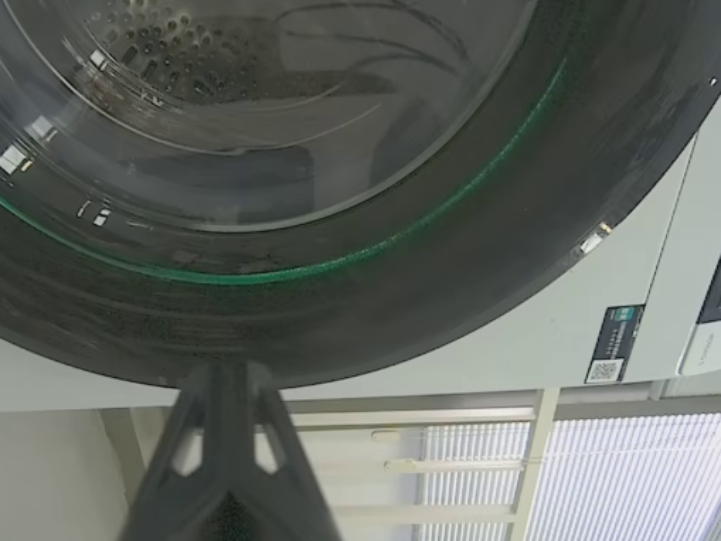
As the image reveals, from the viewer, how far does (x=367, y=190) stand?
425mm

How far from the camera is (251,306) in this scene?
0.43 m

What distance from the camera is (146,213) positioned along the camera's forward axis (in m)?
0.42

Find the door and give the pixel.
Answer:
[639, 58]

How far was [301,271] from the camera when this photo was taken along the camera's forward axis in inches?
17.00

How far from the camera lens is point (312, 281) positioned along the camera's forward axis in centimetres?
42.9

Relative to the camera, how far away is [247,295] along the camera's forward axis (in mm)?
432
